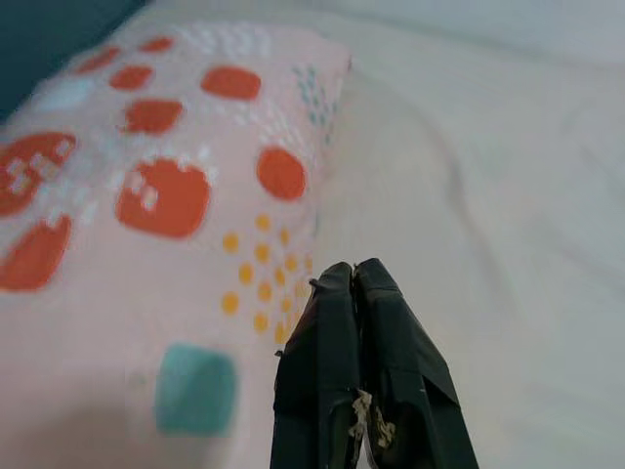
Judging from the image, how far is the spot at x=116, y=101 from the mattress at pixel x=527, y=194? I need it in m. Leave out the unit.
0.513

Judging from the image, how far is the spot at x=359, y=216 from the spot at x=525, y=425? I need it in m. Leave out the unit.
0.271

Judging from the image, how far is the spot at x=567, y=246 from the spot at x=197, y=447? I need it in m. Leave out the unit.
0.482

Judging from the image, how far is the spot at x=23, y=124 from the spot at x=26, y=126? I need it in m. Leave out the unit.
0.006

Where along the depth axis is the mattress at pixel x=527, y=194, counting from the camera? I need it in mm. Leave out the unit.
547

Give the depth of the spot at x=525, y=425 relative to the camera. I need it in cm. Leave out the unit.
36.6

